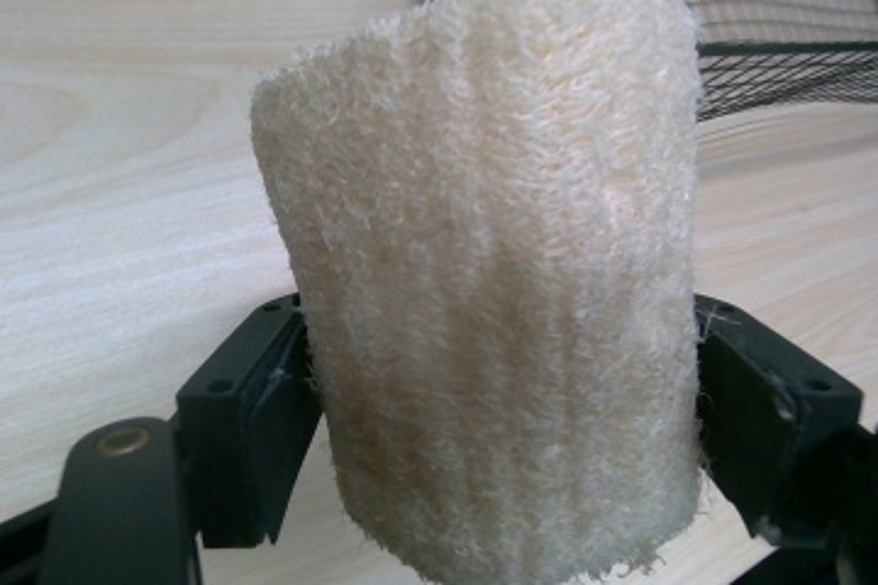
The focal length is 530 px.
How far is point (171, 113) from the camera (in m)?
0.18
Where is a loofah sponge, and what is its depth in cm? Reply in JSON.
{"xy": [474, 135], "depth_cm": 5.7}
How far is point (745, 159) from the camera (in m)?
0.29
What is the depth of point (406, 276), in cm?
6.4
